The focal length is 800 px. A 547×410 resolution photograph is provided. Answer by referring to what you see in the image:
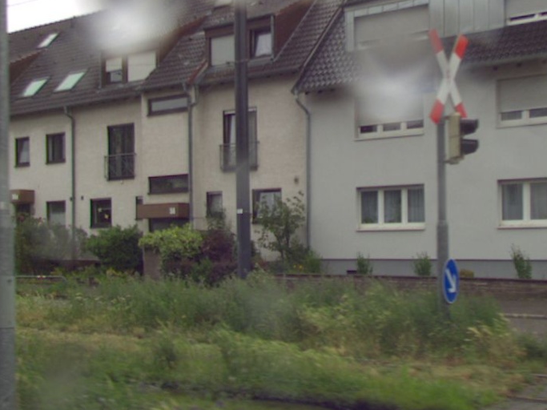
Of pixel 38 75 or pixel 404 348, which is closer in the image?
pixel 404 348

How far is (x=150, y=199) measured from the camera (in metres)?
29.0

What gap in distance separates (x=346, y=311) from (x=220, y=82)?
17464 millimetres

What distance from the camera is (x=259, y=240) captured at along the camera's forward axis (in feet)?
88.4

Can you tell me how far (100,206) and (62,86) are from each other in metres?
6.14

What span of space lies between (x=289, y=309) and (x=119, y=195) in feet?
64.5

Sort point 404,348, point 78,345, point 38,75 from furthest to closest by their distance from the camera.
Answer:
1. point 38,75
2. point 78,345
3. point 404,348

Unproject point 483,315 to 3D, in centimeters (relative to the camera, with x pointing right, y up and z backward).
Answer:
(273, -140, -1039)

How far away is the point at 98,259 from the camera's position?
95.6 ft

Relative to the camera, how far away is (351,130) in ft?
82.1

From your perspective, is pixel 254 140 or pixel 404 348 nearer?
pixel 404 348

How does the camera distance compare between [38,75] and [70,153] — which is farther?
[38,75]

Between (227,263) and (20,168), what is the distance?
1350 centimetres

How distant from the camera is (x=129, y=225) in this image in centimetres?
3047

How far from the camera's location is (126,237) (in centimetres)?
2886

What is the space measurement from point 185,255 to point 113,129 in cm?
771

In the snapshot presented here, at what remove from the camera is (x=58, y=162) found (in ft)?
124

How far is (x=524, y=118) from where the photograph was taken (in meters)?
22.1

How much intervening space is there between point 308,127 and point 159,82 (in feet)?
21.5

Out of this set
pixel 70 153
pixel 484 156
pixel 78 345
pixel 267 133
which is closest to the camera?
pixel 78 345

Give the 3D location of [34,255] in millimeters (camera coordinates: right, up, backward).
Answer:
(-8889, -1846, -29528)

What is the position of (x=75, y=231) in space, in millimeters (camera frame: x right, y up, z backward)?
(-7977, -1028, -32193)

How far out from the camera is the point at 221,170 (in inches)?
1101
